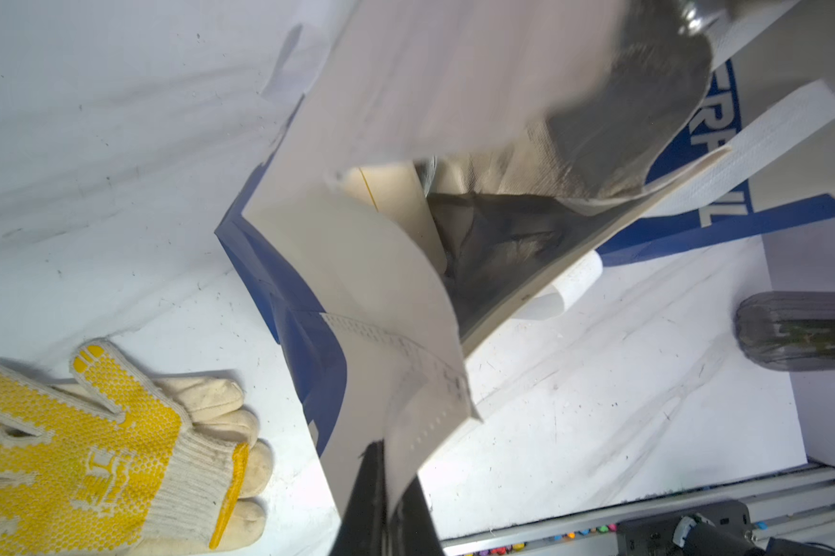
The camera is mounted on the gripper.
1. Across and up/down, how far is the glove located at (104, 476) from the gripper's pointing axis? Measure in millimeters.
220 millimeters to the left, then 149 millimeters down.
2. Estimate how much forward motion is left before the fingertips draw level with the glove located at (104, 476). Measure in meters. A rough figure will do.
0.09 meters.
